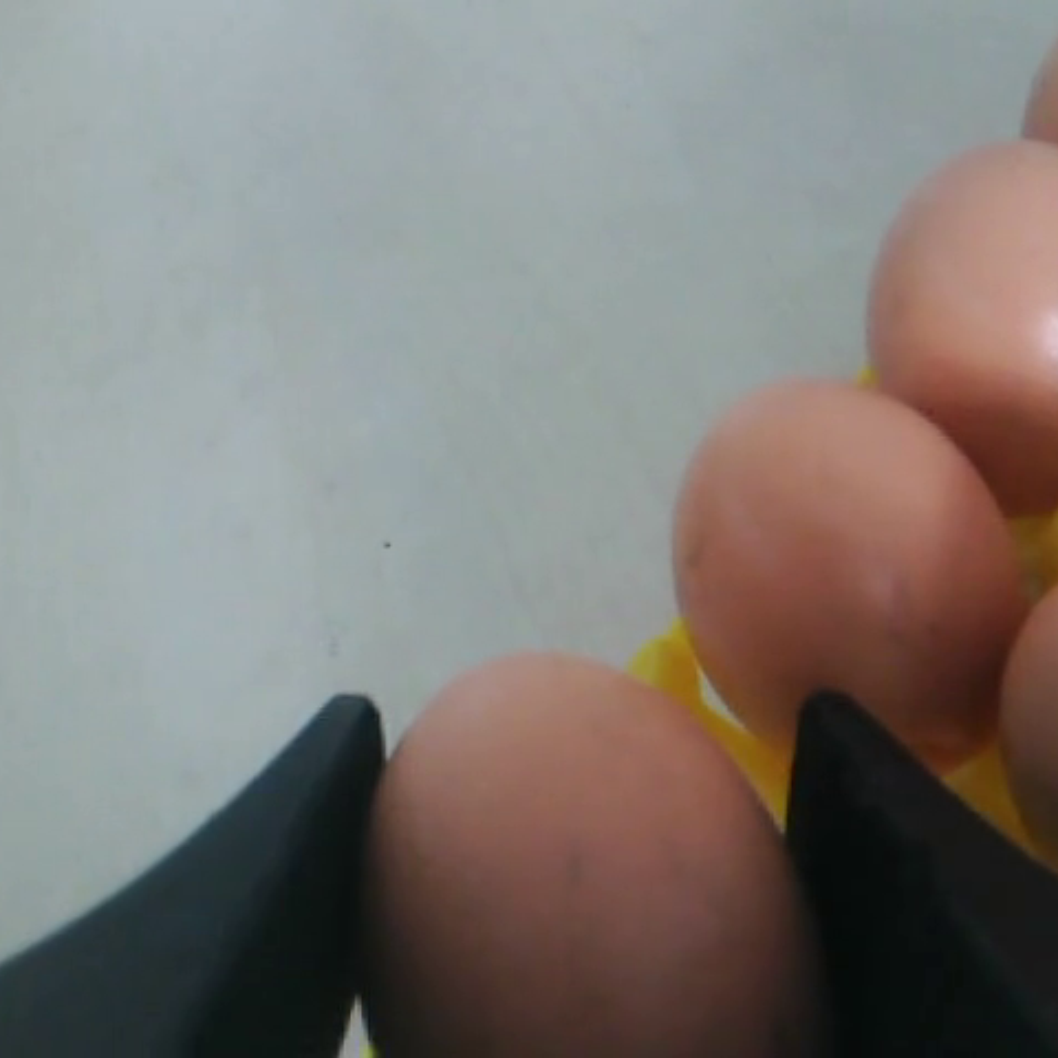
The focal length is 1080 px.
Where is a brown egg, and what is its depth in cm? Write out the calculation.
Pixel: (580, 871)
Opposite edges: (371, 856), (785, 856)
Apparent size = 785 − 371 = 414 px
Actual size ≈ 3.9 cm
Depth = focal length × actual size / apparent size = 1080 × 3.9 / 414 = 10.2 cm
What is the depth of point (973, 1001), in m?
0.071
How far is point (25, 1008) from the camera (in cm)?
6.4
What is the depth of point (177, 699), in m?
0.252
